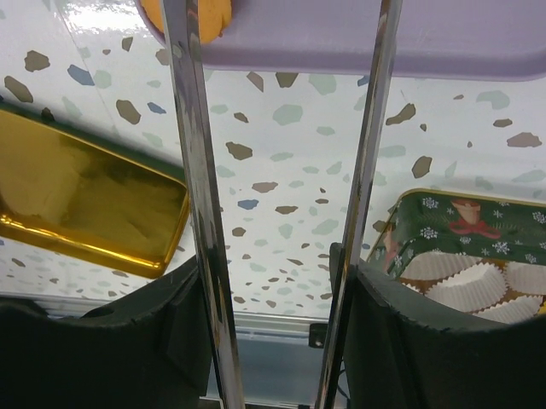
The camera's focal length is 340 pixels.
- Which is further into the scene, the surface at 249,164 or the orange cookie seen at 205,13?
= surface at 249,164
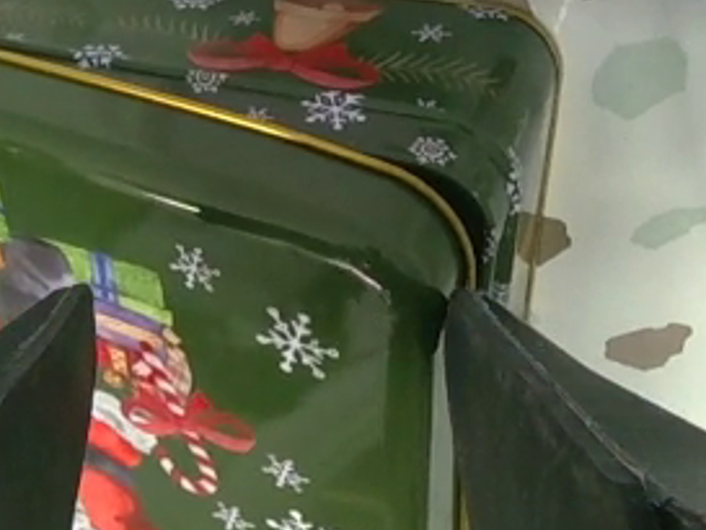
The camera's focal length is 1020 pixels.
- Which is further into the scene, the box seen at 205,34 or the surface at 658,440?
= box seen at 205,34
